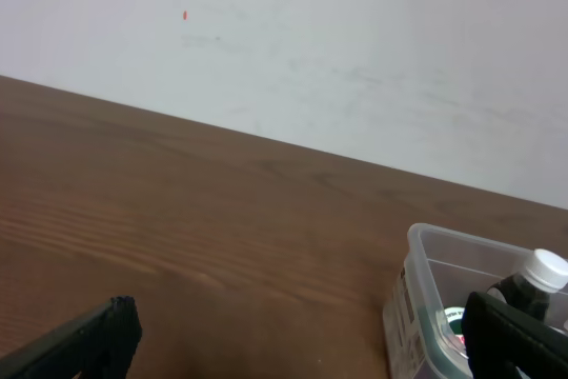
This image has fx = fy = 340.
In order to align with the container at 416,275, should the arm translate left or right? right
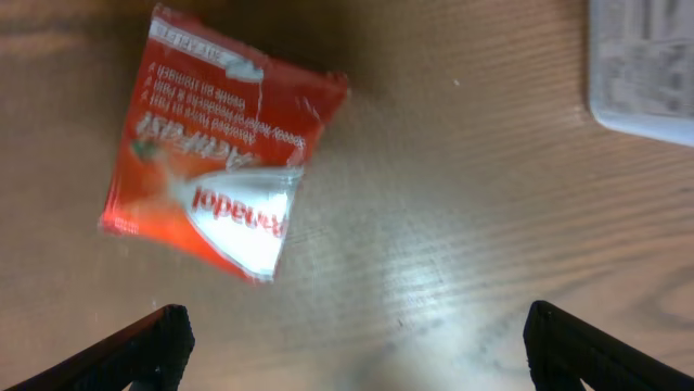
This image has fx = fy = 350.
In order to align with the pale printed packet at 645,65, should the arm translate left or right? right
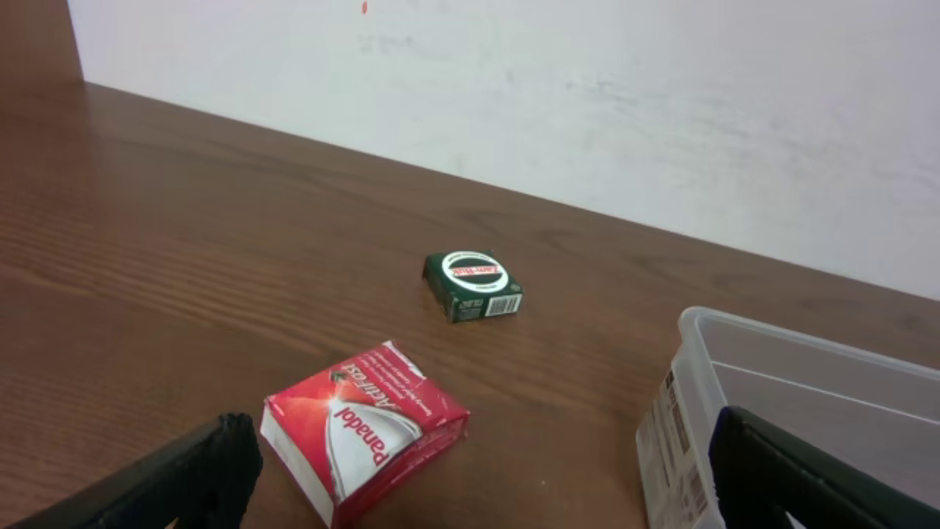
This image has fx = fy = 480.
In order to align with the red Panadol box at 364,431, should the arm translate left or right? left
